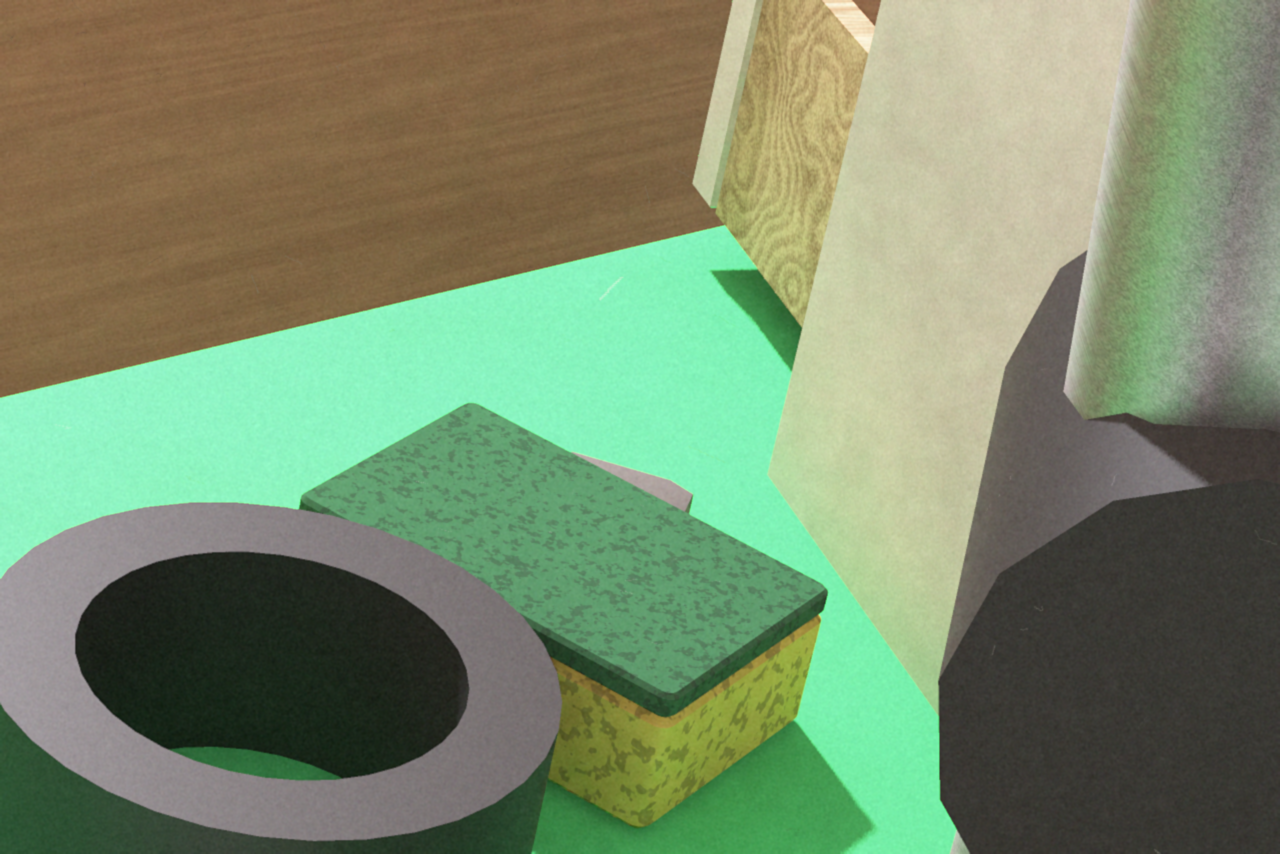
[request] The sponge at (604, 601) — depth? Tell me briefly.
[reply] Around 866 millimetres.
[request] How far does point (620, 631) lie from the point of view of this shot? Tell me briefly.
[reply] 858 millimetres, roughly.
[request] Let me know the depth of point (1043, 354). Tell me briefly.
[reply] Approximately 700 millimetres.
